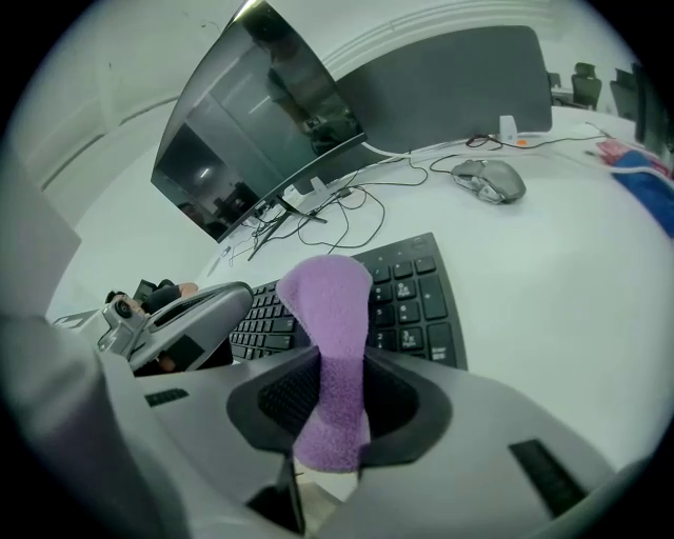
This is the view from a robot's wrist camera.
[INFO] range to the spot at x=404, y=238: 190 millimetres.
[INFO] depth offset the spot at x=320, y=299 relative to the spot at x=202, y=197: -261 millimetres.
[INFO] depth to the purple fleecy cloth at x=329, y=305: 103 millimetres.
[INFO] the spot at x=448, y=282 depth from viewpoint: 107 millimetres.
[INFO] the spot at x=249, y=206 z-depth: 396 millimetres.
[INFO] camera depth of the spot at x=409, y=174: 286 millimetres.
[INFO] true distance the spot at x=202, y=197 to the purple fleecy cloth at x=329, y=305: 546 millimetres.
